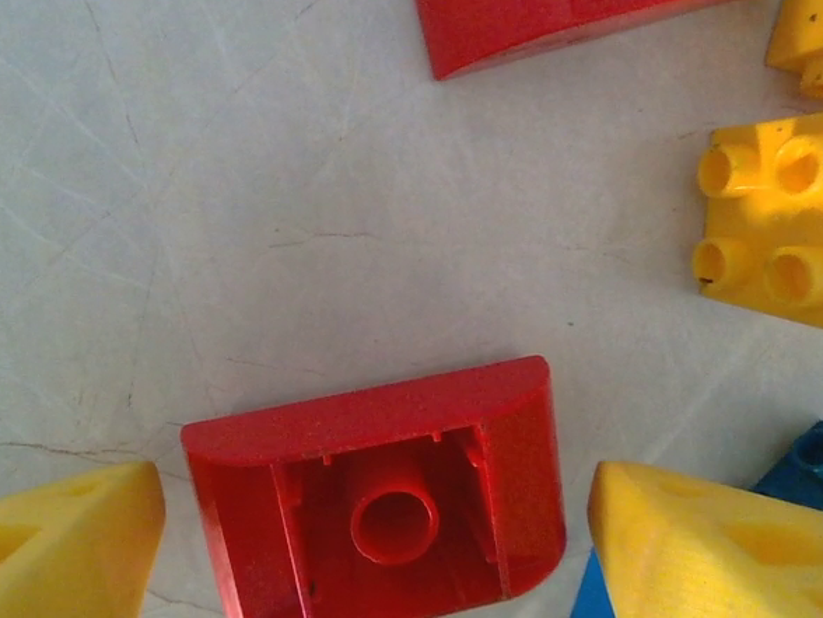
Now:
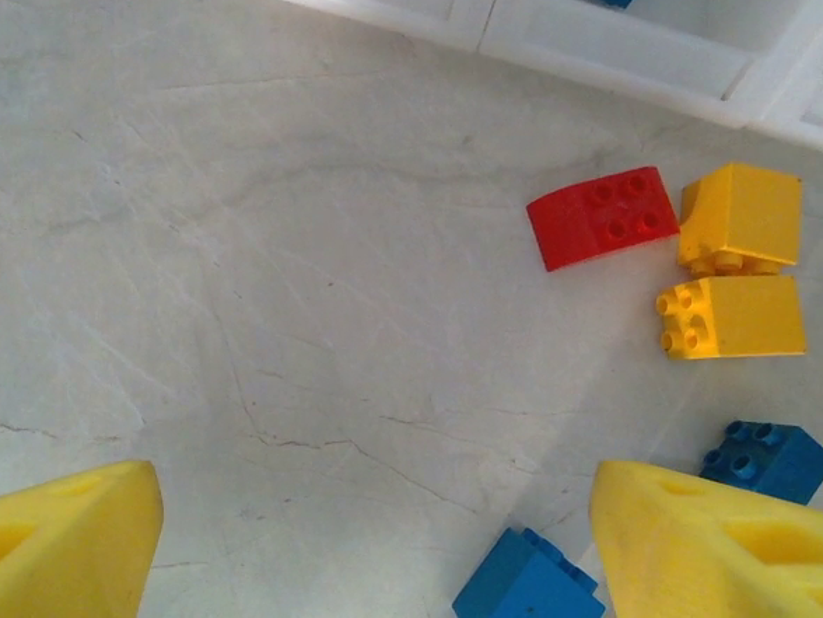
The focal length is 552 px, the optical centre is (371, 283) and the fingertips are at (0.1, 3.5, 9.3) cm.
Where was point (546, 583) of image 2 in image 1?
out of view
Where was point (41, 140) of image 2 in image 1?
out of view
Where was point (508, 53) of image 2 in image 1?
out of view
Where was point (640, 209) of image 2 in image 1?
out of view
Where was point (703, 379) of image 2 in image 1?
[760, 343]
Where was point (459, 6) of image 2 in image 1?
out of view
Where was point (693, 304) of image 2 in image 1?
[818, 184]
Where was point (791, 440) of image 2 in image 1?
out of view
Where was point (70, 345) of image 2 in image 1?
out of view
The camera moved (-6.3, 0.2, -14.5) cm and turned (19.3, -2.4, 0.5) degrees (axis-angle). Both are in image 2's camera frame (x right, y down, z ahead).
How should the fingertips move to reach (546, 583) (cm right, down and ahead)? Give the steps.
Same point in image 1: out of view, so can't triangulate
Estimated depth ≈ 19.0 cm
Right of the camera ≈ 6.1 cm
Down from the camera ≈ 10.5 cm
From the fingertips = (right, down, depth) − fingertips = (6.1, 10.5, 19.0) − (0.1, 3.5, 9.3) = (6.0, 7.0, 9.7) cm
Would closing now pinch that exact spot? no
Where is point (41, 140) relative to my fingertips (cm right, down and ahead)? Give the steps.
Same point in image 1: out of view, so can't triangulate
Estimated depth ≈ 23.5 cm
Right of the camera ≈ -14.2 cm
Down from the camera ≈ -6.2 cm
From the fingertips = (right, down, depth) − fingertips = (-14.2, -6.2, 23.5) − (0.1, 3.5, 9.3) = (-14.3, -9.7, 14.2) cm
Would closing now pinch that exact spot? no
